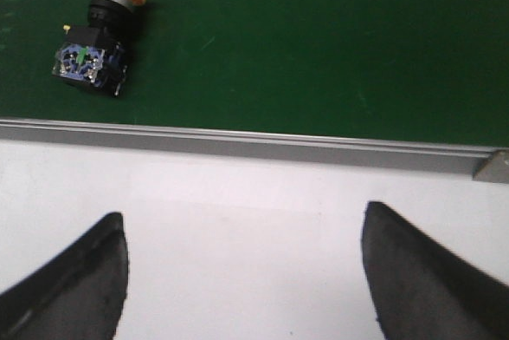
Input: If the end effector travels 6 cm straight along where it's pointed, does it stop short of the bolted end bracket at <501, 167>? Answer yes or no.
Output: Yes
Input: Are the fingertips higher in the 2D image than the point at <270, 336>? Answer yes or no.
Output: Yes
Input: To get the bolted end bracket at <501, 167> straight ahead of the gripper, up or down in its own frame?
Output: Down
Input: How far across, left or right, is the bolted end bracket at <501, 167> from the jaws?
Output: 14.5 cm to the right
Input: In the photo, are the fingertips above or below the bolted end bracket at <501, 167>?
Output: Below
